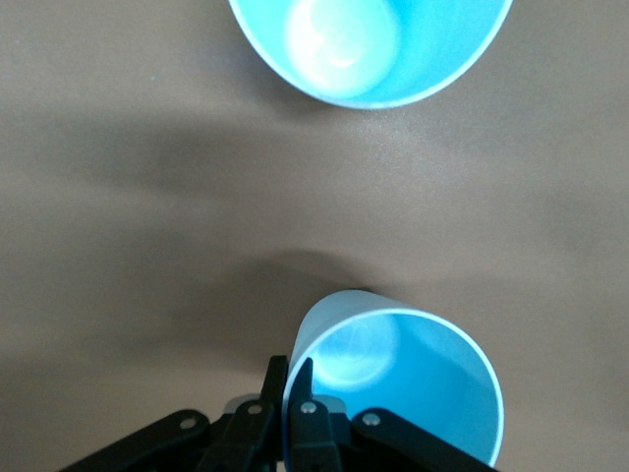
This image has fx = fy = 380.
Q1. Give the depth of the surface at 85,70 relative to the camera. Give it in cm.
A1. ~17.3 cm

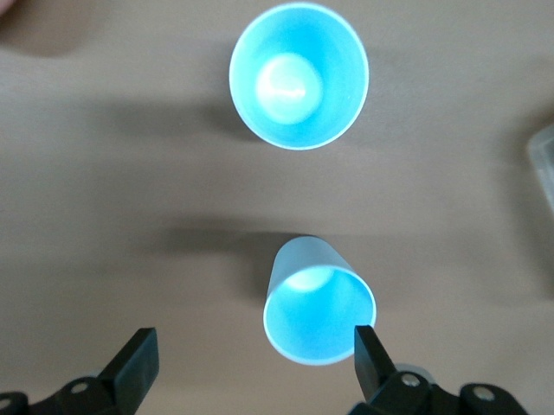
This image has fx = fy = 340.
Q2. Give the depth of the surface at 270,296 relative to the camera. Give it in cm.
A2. ~22.3 cm

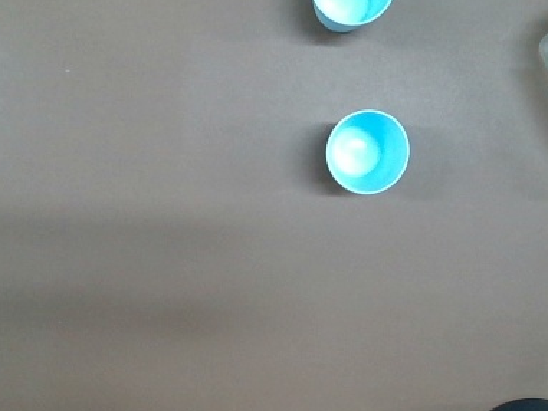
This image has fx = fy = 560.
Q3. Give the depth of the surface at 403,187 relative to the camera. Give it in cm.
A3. ~60.5 cm

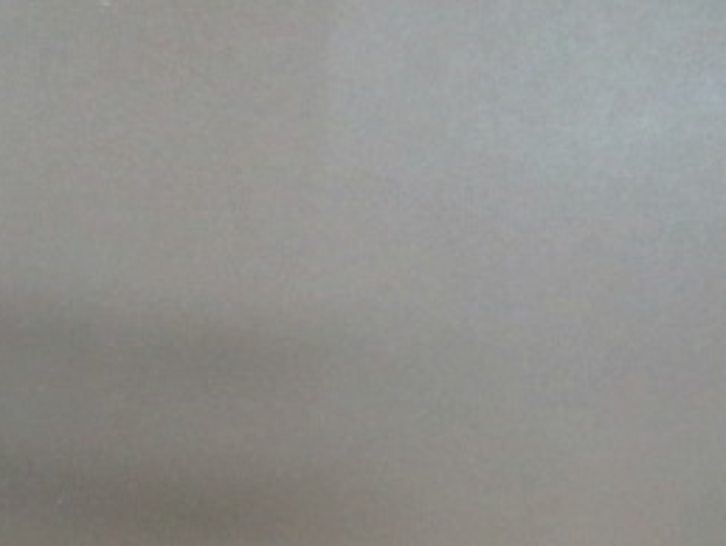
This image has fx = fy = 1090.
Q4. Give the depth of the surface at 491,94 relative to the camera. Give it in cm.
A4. ~58.9 cm

